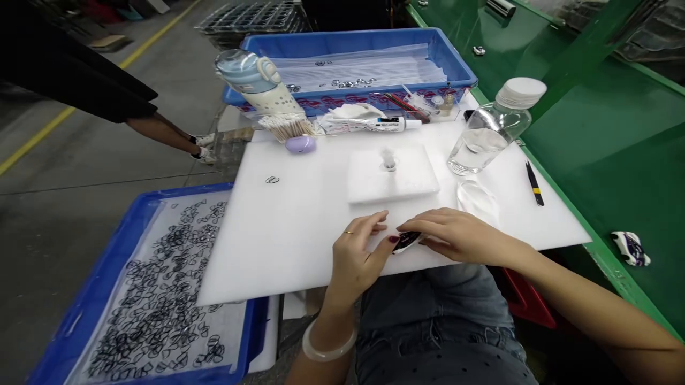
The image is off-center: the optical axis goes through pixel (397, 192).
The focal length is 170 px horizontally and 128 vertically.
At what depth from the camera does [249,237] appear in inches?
10.59

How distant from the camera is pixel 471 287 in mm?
347

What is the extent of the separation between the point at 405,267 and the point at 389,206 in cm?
12.5

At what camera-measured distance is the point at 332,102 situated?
385 millimetres

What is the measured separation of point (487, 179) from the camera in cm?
31.8

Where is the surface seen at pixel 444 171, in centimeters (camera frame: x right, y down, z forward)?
(9.1, -5.5, 33.1)

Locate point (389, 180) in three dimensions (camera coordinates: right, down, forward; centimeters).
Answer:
(-1.3, -2.5, 27.4)

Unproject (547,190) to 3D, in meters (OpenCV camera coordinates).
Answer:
(0.273, -0.004, 0.310)

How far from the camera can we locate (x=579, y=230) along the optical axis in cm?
27.9

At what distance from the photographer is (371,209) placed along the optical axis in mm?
294

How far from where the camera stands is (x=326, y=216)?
29.2 centimetres

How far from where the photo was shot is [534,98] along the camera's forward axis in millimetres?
170

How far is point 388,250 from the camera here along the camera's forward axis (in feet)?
0.67

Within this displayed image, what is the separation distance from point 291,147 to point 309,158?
0.05 meters

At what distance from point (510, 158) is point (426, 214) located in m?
0.26

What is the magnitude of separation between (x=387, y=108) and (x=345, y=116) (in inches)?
4.59

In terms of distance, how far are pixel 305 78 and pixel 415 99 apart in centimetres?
36.8

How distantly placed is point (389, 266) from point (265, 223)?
223 mm
